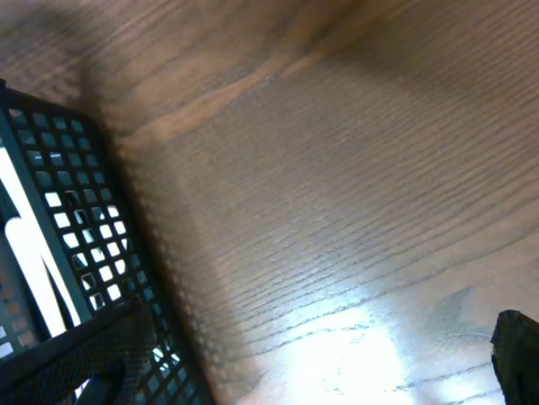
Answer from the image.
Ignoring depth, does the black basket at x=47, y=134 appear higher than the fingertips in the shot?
yes
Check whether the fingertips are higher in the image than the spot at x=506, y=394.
yes
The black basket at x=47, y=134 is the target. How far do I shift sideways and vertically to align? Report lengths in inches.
6.4 inches left and 0.7 inches up
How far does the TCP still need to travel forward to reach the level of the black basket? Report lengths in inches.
approx. 5.5 inches
